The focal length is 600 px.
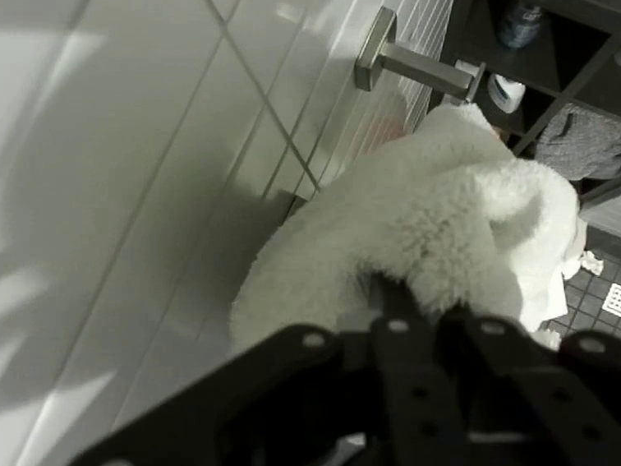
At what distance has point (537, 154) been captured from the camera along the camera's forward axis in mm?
1292

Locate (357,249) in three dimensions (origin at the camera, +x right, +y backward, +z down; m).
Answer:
(0.013, -0.160, 0.004)

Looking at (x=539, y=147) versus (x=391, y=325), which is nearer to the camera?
(x=391, y=325)

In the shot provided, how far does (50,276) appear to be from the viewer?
17.8cm

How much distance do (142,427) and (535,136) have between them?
4.281ft

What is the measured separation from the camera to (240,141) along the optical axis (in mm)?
281

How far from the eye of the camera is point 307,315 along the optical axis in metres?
0.16

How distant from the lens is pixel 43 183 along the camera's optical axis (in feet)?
0.52

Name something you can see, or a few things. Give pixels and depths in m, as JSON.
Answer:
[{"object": "squared metal wall fixture", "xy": [425, 71], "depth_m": 0.448}]

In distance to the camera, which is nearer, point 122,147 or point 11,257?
point 11,257

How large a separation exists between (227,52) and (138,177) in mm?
61

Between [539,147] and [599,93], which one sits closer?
[599,93]

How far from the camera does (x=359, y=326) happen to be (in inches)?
5.82

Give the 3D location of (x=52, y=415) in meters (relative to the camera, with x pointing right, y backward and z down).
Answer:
(-0.092, -0.213, 0.065)

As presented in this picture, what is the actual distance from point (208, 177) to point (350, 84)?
0.23 meters

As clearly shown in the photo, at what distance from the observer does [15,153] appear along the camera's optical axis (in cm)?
14.2

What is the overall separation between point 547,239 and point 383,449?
9.9 centimetres

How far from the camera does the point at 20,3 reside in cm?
12.6
